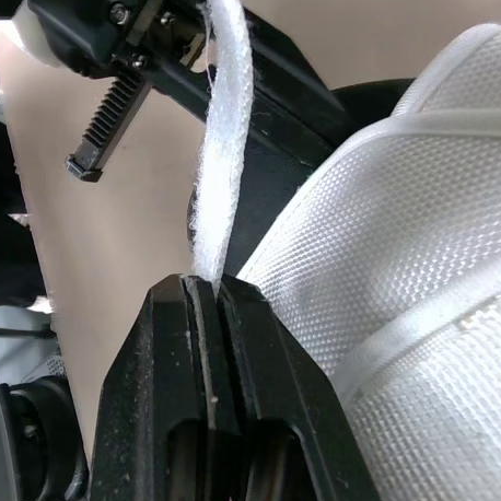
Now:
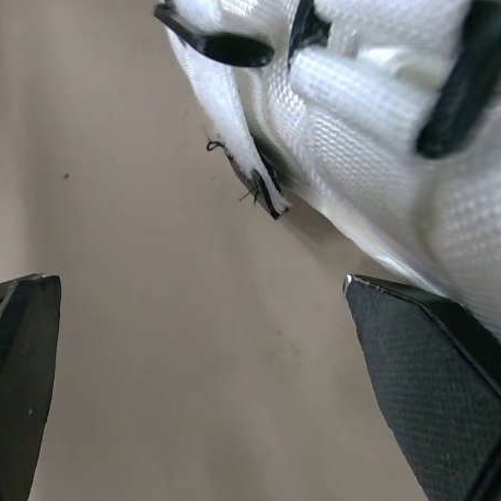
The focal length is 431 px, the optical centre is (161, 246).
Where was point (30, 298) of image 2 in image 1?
on the gripper
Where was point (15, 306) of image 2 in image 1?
on the gripper
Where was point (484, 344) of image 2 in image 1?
on the gripper
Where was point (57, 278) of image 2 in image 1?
on the gripper
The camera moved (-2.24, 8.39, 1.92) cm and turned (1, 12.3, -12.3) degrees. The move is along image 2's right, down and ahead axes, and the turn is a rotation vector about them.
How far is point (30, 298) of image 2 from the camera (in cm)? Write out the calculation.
Same point in image 1: it moves with the camera, so can't triangulate
Depth by eye ≈ 7.8 cm
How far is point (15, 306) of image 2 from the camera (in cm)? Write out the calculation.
Same point in image 1: it moves with the camera, so can't triangulate
Depth by eye ≈ 7.3 cm
